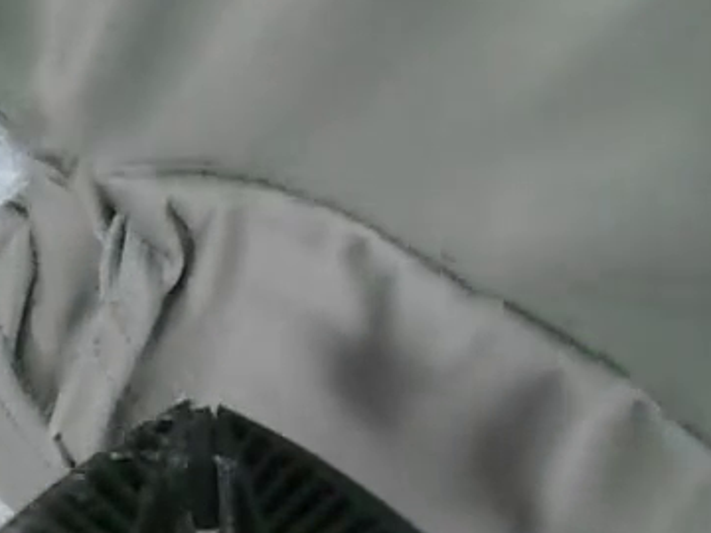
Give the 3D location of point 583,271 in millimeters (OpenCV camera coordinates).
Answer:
(40, 1, 163)

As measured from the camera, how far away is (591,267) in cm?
16.3

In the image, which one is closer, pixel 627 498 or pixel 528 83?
pixel 528 83

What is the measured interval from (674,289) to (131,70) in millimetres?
102

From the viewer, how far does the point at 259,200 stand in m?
0.15

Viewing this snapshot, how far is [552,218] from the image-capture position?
15.9 centimetres

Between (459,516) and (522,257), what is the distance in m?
0.06

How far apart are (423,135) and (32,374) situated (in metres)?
0.08

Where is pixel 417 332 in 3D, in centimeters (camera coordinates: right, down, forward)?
(1.1, 1.2, 16.4)

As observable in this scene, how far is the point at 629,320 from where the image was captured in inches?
6.65

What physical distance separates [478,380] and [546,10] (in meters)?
0.07

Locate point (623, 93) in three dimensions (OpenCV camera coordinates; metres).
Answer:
(0.043, -0.028, 0.154)

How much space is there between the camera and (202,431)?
0.408ft

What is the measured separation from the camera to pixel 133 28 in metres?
0.14

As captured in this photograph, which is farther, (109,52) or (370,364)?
(370,364)

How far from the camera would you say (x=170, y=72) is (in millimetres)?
143

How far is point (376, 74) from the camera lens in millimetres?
147

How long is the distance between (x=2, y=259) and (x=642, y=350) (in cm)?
11.6

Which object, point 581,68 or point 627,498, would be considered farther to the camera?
point 627,498

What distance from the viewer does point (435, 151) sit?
153 millimetres

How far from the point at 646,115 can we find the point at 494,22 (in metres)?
0.03
